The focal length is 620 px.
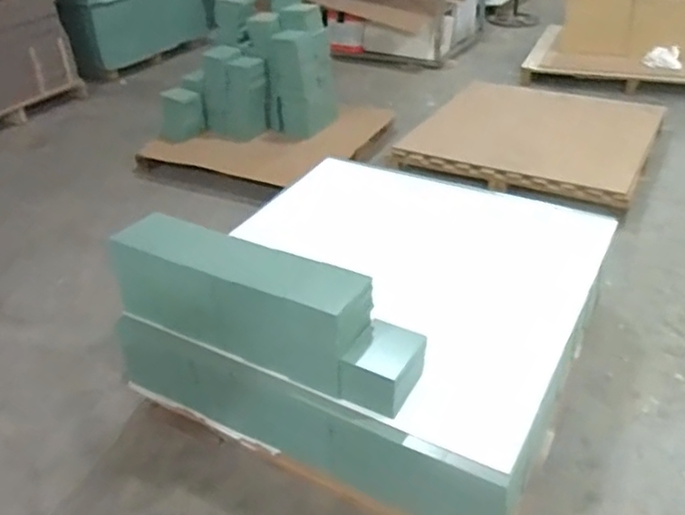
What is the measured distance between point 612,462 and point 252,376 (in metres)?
1.010

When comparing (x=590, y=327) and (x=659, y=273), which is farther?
(x=659, y=273)

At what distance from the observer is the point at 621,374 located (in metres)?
2.002

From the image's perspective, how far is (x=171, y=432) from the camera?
1.797 metres

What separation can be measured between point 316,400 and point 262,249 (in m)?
0.389

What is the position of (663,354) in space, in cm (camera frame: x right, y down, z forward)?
(104.2, 31.6, 202.1)

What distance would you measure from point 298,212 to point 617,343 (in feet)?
3.835

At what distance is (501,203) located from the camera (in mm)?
2109

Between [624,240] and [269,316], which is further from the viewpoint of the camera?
[624,240]

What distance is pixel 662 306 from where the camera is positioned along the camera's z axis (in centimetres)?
207.1

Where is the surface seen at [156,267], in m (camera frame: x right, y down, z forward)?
(-0.484, 0.027, 1.620)

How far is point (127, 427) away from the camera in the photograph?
181.6cm

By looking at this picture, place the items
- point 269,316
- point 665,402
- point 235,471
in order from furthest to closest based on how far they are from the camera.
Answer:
1. point 665,402
2. point 235,471
3. point 269,316

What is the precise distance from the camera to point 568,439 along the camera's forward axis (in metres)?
1.934

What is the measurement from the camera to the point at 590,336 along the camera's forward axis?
2.053m

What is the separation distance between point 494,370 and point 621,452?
421mm

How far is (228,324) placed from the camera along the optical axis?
5.242 feet

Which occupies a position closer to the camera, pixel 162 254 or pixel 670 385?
pixel 162 254

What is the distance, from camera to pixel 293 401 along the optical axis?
64.48 inches

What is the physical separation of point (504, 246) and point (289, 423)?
3.019 ft

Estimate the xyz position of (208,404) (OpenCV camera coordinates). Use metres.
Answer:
(-0.368, 0.406, 1.717)

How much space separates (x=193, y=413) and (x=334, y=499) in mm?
454

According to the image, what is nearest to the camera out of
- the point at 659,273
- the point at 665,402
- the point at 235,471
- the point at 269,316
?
the point at 269,316
